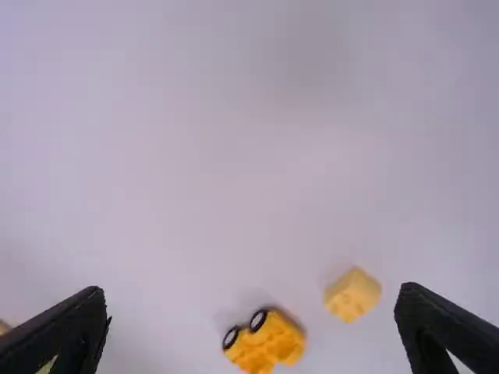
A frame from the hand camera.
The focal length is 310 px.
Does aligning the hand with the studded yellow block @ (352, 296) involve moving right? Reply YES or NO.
YES

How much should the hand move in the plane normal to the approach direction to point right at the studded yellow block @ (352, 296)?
right by 9.5 centimeters, down by 14.1 centimeters

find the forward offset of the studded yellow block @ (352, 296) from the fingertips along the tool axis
14.4 centimeters

